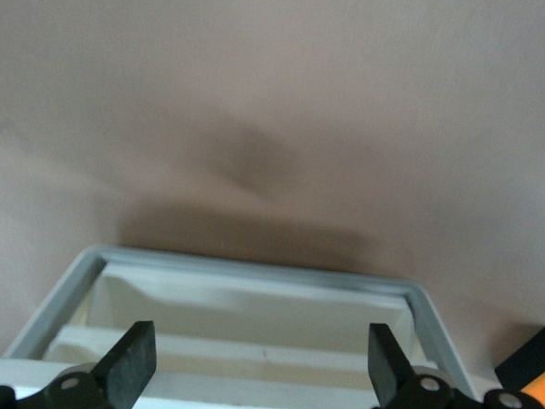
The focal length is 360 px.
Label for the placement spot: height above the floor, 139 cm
[request] More than 30 inches between the camera and the drawer seen at (x=253, y=282)?
[reply] No
[request] From this vantage point, how far off is the surface at (x=481, y=314)? Round it.
[reply] 13 inches
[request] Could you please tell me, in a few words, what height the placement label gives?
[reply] 139 cm
[request] Guess how far the surface at (x=170, y=148) is from the lens. Round it.
[reply] 10 inches
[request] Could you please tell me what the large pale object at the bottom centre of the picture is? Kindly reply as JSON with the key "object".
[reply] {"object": "open white drawer-like container with a grey rim"}
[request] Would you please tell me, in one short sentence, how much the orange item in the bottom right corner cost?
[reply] I'm sorry, but its price can't be told from the photo.
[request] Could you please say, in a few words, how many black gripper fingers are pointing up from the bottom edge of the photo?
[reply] Two gripper fingers
